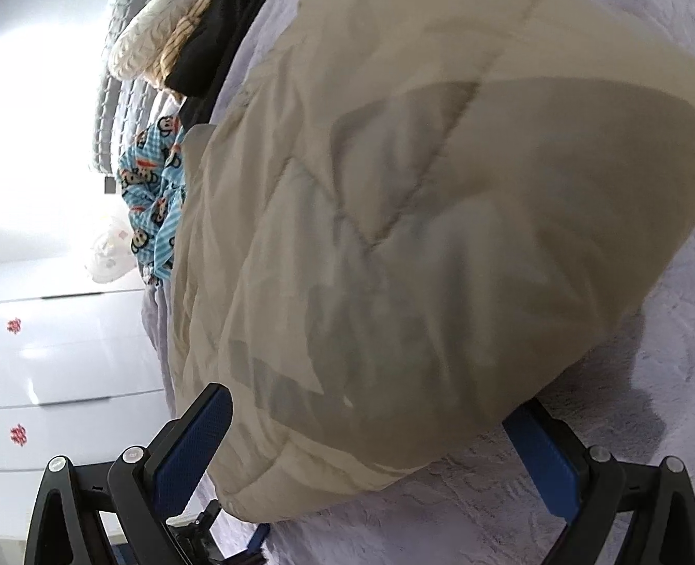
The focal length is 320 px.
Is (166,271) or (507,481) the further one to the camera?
(166,271)

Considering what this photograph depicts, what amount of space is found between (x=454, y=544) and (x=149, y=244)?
76.7cm

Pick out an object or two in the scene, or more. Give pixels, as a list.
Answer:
- bed cover (684,434)

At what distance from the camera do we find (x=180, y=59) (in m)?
0.388

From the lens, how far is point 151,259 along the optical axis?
0.655 m

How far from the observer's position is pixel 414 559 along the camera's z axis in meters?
0.127

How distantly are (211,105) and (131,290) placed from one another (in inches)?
75.19

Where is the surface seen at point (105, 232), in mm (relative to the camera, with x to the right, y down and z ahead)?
(-1541, -332, 1559)

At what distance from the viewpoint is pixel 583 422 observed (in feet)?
0.250

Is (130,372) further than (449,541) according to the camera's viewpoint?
Yes

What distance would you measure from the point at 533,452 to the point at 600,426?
30 mm

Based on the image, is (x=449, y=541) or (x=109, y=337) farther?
(x=109, y=337)

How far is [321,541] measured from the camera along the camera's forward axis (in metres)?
0.214

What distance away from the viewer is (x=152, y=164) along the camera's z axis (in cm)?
62.4

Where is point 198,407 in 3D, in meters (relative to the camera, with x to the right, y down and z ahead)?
(-0.049, 0.040, 0.089)

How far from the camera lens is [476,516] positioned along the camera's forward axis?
104 mm

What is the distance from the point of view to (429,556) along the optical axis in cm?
11.9

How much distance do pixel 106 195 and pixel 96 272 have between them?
497mm
